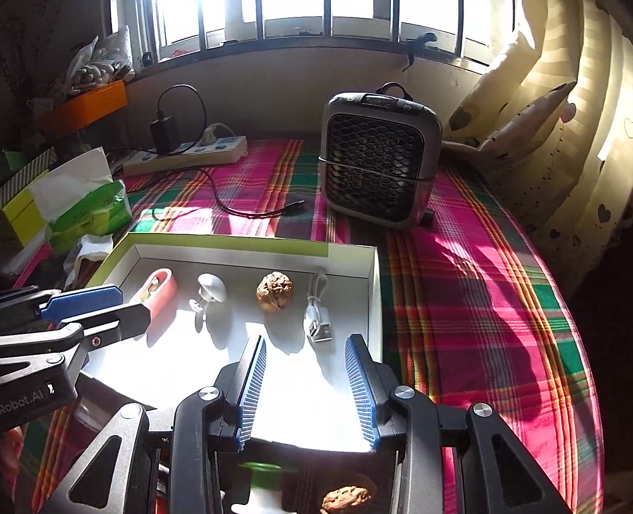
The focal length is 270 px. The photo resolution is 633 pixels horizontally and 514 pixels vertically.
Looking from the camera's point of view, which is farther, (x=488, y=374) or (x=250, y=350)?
(x=488, y=374)

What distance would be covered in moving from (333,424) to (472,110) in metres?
0.522

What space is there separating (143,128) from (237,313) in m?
0.627

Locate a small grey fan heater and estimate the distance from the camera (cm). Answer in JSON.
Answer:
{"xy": [379, 161], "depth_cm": 23.2}

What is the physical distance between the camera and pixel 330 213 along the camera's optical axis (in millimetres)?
296

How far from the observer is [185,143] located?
0.451 m

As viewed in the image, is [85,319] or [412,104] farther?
[412,104]

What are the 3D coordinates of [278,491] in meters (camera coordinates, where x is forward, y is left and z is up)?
(0.094, 0.017, -0.115)

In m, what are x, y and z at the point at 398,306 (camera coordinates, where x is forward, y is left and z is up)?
(0.206, -0.066, -0.039)

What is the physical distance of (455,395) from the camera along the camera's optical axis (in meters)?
0.149

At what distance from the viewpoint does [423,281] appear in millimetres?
226

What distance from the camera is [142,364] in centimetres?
15.9

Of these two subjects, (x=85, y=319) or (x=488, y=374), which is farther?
(x=488, y=374)

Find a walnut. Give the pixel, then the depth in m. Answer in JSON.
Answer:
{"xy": [275, 290], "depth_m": 0.187}

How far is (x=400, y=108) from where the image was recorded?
0.650ft

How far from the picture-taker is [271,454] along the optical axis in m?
0.108

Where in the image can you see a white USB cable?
(317, 318)

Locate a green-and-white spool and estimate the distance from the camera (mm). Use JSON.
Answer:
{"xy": [264, 492], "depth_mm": 91}

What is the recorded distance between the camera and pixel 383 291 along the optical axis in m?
0.218

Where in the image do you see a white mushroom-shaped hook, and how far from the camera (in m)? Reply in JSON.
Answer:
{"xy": [212, 290], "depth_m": 0.190}

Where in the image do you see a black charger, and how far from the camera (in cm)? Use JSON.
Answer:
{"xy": [165, 134], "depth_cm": 39.4}

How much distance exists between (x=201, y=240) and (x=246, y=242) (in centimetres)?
4.3

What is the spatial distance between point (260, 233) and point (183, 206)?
0.130 meters
